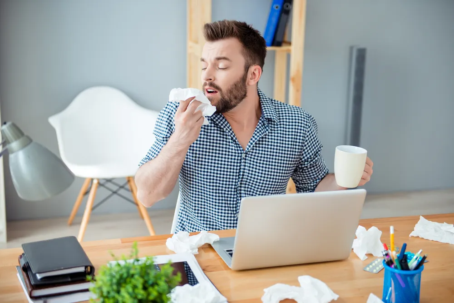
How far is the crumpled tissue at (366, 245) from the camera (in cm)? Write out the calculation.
Opposite edges: (362, 226), (362, 260)
Real span parallel to the image plane: about 9.0 cm
Span in the image = 260 - 226 = 34 px
Focal length: about 500 px
Depth = focal length * real span / span in the image = 500 * 9.0 / 34 = 132.4 cm
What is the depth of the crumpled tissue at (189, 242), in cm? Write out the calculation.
Opposite edges: (166, 240), (218, 240)
Real span parallel to the image plane: about 13.5 cm
Span in the image = 218 - 166 = 52 px
Depth = focal length * real span / span in the image = 500 * 13.5 / 52 = 129.8 cm
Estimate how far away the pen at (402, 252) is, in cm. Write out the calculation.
Opposite edges: (405, 243), (399, 260)
Real span parallel to the image plane: about 3.7 cm
Span in the image = sqrt((405 - 399)^2 + (260 - 243)^2) = 18 px
Depth = focal length * real span / span in the image = 500 * 3.7 / 18 = 102.8 cm
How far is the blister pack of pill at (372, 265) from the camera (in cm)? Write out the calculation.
Opposite edges: (365, 271), (382, 258)
Real span parallel to the image plane: about 5.2 cm
Span in the image = sqrt((382 - 365)^2 + (271 - 258)^2) = 21 px
Depth = focal length * real span / span in the image = 500 * 5.2 / 21 = 123.8 cm
